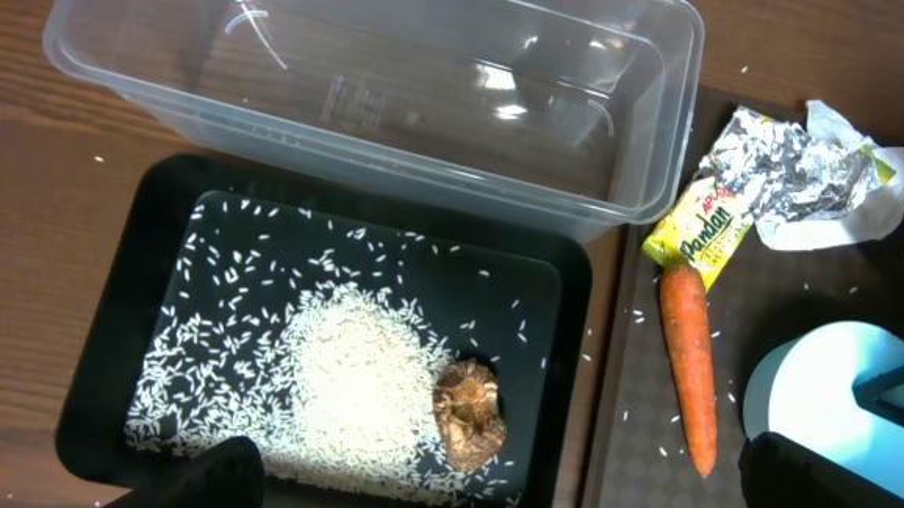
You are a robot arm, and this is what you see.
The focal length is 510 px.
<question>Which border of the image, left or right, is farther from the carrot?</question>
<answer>left</answer>
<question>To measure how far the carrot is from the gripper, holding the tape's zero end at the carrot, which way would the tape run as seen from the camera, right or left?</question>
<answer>left</answer>
